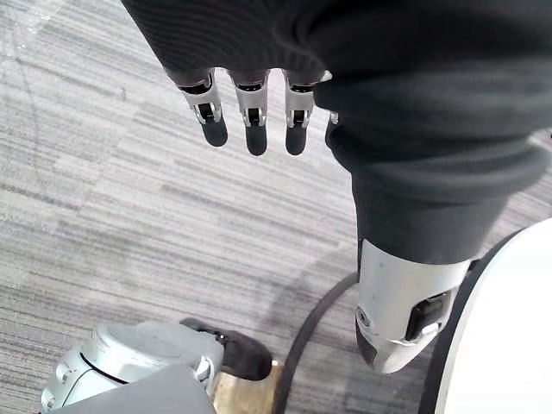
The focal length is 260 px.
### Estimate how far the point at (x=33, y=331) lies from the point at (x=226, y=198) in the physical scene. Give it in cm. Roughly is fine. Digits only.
40

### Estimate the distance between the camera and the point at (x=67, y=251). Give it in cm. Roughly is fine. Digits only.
48

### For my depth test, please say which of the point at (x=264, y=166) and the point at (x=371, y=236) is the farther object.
point at (x=264, y=166)

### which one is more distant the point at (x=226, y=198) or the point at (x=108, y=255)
point at (x=226, y=198)

